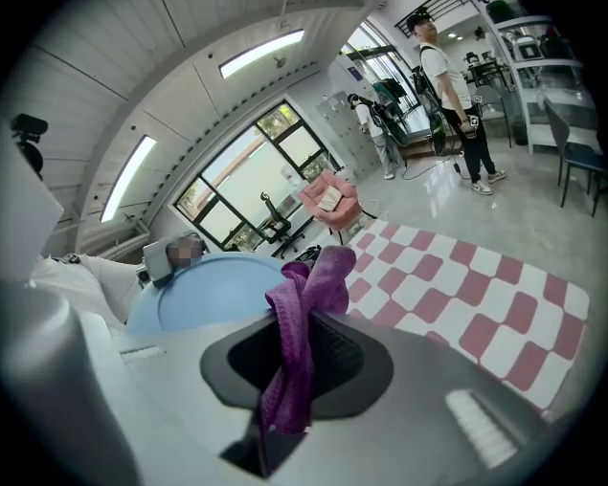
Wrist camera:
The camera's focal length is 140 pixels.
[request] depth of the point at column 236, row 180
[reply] About 2.92 m from the camera.
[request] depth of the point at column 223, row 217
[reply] About 3.08 m from the camera.
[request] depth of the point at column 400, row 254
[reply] About 0.44 m from the camera.
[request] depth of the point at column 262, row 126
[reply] About 2.65 m from the camera.
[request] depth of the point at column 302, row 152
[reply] About 3.06 m from the camera.
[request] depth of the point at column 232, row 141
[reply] About 2.58 m from the camera.
